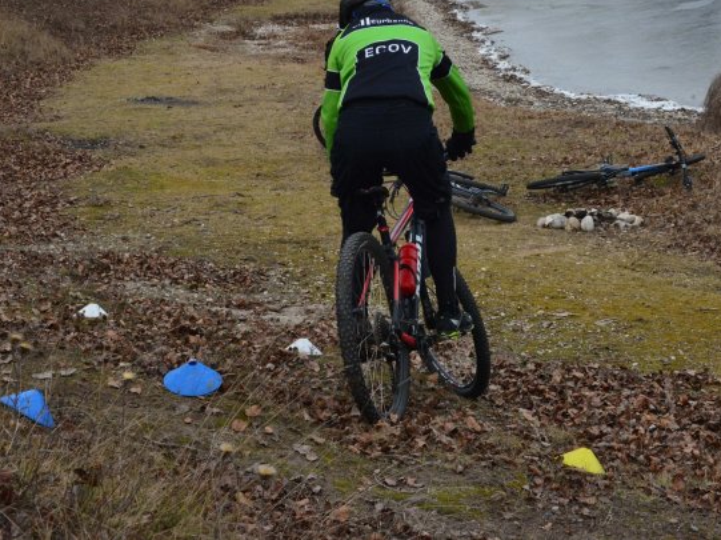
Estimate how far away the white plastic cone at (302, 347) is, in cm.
694.1
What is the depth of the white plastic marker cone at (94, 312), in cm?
739.8
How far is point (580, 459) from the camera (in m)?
5.637
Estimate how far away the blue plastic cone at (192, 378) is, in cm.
610.2
